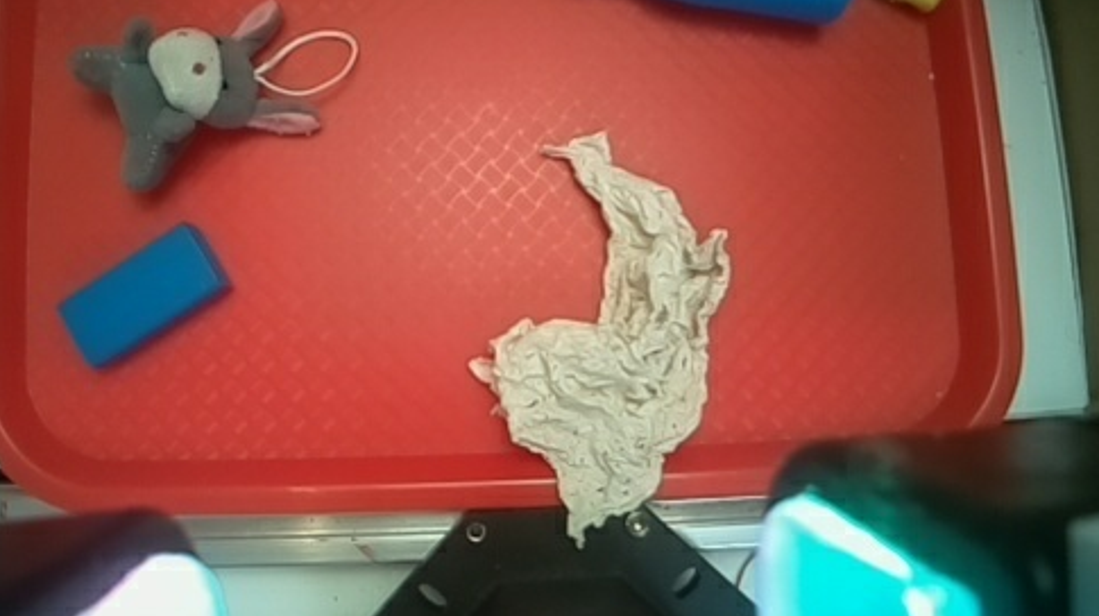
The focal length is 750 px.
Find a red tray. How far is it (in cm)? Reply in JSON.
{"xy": [28, 78], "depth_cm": 28.9}
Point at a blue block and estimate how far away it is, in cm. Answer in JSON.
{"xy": [143, 293], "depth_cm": 27.7}
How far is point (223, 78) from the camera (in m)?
0.274
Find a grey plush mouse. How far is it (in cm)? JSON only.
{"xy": [186, 87], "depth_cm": 26.6}
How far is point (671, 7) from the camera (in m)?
0.301
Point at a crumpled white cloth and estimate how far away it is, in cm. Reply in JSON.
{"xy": [617, 336], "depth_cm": 27.9}
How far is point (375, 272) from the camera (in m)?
0.288
